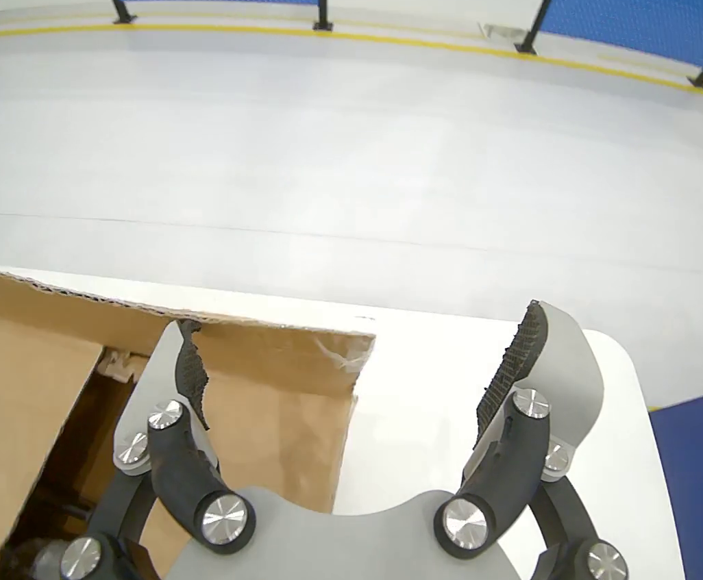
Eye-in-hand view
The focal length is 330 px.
camera depth of the surface at [388, 459]:
0.35 m
camera depth of the surface at [397, 42]:
2.18 m
camera depth of the surface at [652, 11]:
1.96 m
camera depth of the surface at [442, 55]:
2.13 m
